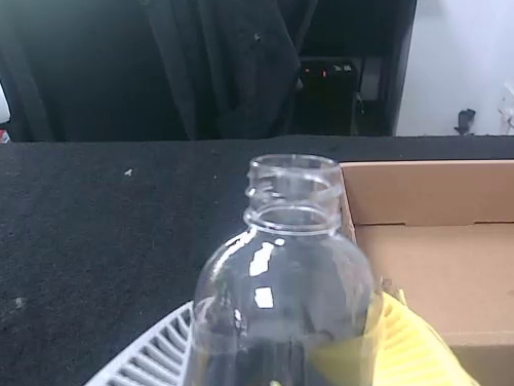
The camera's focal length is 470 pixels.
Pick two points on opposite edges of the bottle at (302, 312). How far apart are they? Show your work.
Real size: about 4.0 cm
Endpoints: (194, 312), (380, 312)
Size in pixels = 380 - 194 = 186 px
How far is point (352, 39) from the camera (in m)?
1.612
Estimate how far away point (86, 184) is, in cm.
52.8
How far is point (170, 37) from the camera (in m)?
0.635
